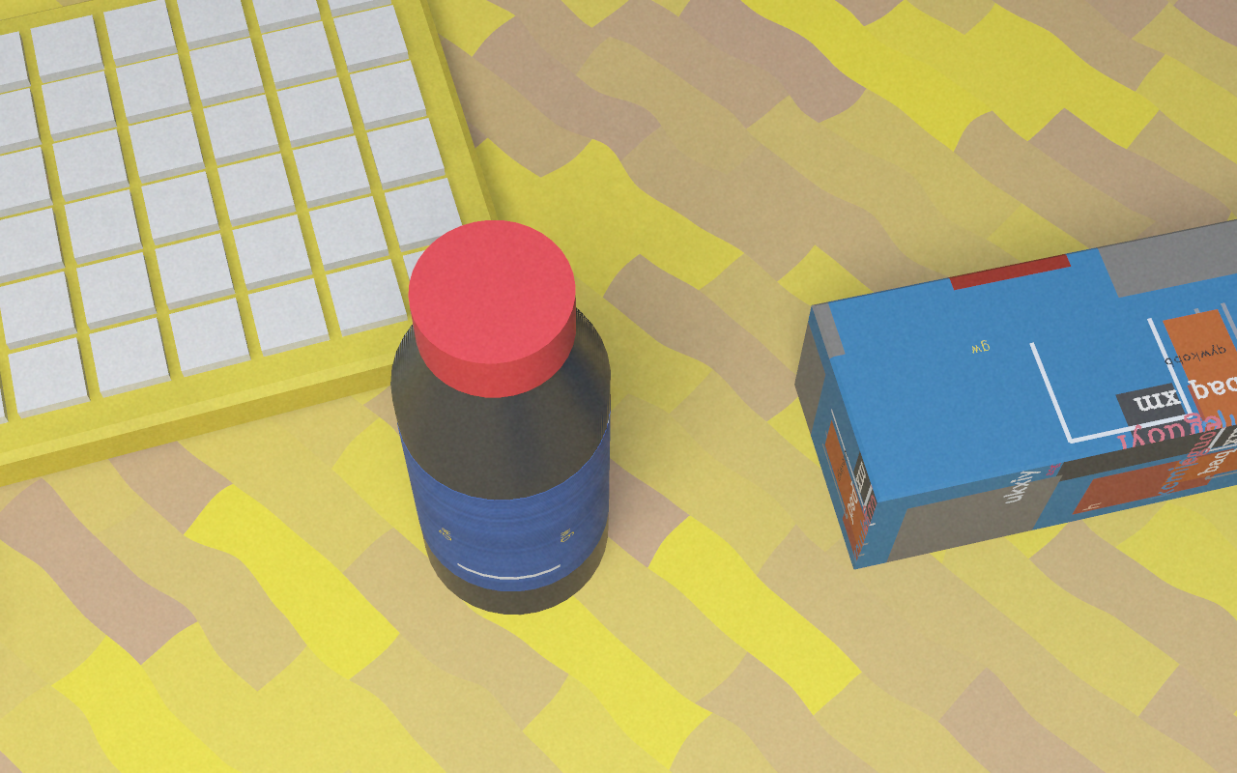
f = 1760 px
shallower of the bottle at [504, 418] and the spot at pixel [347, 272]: the bottle at [504, 418]
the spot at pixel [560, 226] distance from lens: 18 inches
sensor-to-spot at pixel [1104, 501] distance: 16 inches
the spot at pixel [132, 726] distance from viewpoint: 15 inches
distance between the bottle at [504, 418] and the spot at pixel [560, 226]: 5 inches
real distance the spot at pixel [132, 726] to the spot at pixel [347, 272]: 5 inches
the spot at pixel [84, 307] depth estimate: 16 inches
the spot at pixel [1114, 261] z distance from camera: 16 inches
